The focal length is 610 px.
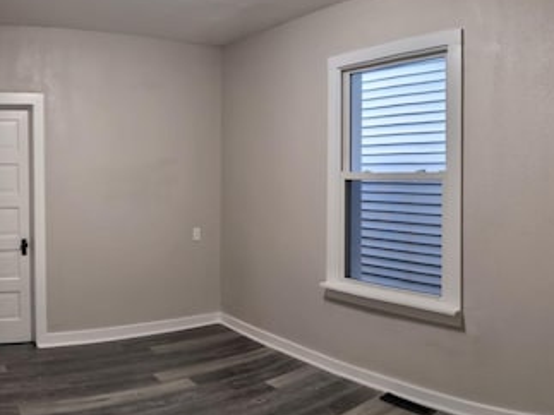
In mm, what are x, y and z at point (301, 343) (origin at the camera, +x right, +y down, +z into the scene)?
(183, 1011, 4487)

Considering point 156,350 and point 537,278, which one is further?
point 156,350

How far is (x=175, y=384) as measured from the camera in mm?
3997

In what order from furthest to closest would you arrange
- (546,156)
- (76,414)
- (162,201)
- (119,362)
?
1. (162,201)
2. (119,362)
3. (76,414)
4. (546,156)

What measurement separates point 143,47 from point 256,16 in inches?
49.3

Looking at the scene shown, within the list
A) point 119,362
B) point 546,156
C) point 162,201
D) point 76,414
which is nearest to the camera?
point 546,156

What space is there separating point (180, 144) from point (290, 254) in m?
1.55

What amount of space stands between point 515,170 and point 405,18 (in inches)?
46.8

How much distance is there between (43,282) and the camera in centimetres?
510

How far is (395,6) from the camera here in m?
3.70

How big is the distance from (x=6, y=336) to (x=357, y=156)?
3.18 meters

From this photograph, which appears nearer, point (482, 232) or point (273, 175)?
point (482, 232)

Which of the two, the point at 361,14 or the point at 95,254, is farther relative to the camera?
the point at 95,254

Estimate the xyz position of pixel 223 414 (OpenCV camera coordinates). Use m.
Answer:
(-0.29, 1.17, 3.45)

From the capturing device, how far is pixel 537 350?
296cm

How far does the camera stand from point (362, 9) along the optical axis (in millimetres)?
3937

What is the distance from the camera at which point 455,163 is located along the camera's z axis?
3324mm

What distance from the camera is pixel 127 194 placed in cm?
533

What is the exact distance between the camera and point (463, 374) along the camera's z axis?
3.26m

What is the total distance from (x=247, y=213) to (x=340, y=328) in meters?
1.50

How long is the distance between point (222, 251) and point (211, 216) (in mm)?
326

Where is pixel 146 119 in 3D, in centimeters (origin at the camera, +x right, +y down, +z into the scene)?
(-107, -73, 537)

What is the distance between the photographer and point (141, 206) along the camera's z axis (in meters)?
5.37
